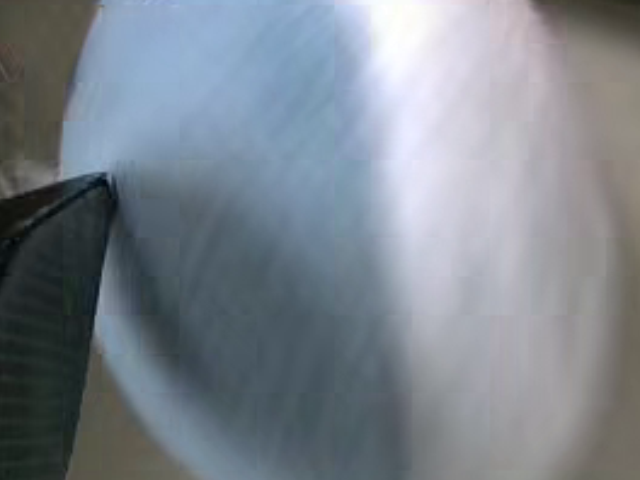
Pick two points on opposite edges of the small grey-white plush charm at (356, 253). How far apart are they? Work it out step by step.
Physical size: about 6.0 cm
Edge pixels: (161, 439), (558, 62)
Size in pixels = sqrt((558 - 161)^2 + (439 - 62)^2) = 547 px
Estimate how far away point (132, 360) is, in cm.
10.5
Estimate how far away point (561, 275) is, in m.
0.097
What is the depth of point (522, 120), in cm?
9.8
